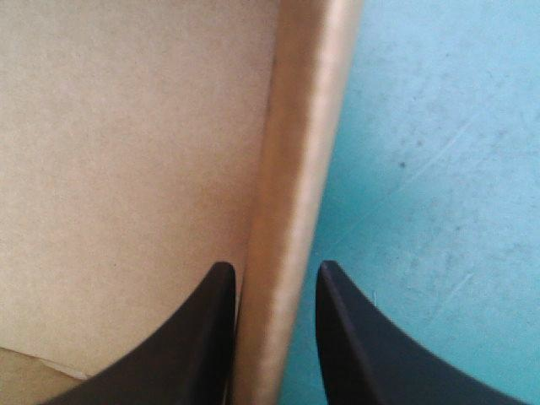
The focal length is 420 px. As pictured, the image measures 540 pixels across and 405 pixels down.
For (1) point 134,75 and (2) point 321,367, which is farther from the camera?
(1) point 134,75

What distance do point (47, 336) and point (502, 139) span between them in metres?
0.19

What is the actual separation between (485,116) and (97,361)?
17.8cm

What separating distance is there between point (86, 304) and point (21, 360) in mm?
40

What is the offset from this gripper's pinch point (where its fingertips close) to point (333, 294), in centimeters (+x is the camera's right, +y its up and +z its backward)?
(1.4, 0.6, 2.5)

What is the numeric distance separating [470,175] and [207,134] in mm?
96

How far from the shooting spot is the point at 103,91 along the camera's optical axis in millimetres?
156

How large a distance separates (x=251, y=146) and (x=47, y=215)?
8.8cm

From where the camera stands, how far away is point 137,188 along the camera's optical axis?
162mm

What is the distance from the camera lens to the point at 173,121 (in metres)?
0.15

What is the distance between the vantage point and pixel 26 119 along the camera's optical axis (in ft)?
0.53

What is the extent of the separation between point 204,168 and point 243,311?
0.06 metres

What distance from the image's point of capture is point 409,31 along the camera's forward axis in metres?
0.14

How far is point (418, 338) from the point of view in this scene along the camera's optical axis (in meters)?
0.16

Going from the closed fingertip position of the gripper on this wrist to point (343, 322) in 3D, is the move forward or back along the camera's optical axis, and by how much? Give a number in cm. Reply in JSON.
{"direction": "back", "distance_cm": 3.6}

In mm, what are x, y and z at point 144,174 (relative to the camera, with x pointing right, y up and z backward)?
(-48, 3, -160)

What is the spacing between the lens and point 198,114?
6.04 inches

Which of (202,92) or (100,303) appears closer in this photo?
(202,92)

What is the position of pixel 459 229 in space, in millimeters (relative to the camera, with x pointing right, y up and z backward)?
(69, -17, -153)

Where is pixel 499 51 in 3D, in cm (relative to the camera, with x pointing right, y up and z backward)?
(7.6, 4.3, -14.0)

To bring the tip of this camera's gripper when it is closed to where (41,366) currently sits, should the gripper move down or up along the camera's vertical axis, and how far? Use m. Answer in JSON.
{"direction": "down", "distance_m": 0.045}

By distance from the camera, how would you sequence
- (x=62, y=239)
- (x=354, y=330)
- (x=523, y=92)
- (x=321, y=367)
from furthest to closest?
1. (x=62, y=239)
2. (x=523, y=92)
3. (x=321, y=367)
4. (x=354, y=330)

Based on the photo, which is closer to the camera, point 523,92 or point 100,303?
point 523,92

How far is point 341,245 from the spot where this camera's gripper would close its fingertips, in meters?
0.05

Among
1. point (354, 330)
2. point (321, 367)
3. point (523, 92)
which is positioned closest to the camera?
point (354, 330)

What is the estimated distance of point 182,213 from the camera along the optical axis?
16.2cm

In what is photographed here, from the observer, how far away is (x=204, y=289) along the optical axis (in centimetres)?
10.0
